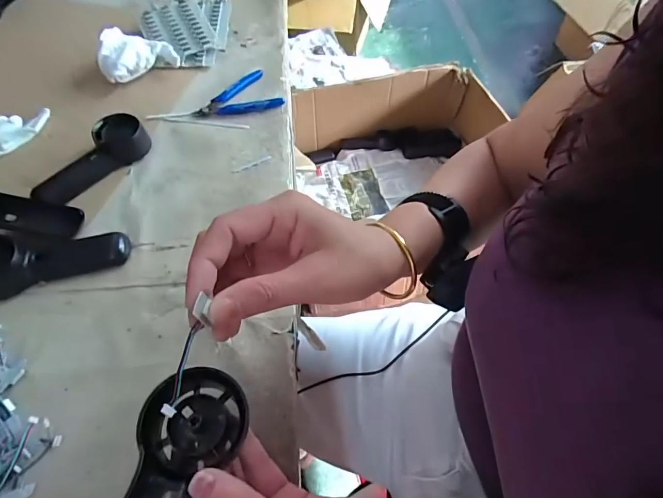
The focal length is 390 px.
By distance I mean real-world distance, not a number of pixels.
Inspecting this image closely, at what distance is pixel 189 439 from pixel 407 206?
0.746 ft

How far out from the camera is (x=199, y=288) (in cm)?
21.8

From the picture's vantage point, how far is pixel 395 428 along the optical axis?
40.6cm

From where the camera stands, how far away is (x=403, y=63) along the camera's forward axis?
1.935 m

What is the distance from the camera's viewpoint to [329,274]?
0.778ft

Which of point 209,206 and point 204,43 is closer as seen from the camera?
point 209,206

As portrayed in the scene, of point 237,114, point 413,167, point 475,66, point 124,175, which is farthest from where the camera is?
point 475,66

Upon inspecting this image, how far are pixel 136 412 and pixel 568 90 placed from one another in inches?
17.23

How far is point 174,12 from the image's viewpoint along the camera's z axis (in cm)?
64.3

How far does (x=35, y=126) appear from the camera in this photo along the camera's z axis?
0.521m

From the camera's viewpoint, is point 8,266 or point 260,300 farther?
point 8,266

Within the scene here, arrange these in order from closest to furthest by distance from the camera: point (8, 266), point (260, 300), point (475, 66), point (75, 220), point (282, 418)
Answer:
point (260, 300) < point (282, 418) < point (8, 266) < point (75, 220) < point (475, 66)

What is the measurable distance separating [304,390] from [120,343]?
23.3cm

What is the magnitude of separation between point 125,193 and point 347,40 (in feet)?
4.977

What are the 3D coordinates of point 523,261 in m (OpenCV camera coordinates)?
(0.097, 0.006, 0.199)

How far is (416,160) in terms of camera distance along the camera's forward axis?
39.83 inches

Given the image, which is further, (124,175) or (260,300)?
(124,175)

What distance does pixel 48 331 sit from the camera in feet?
1.235

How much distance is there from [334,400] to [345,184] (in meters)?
0.588

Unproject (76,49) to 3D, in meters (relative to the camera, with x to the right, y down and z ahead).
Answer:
(-0.434, -0.338, 0.670)

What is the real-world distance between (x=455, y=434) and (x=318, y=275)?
228mm

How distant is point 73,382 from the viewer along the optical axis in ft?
1.151

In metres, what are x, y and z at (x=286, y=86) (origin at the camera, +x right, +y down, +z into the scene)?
(-0.067, -0.239, 0.581)
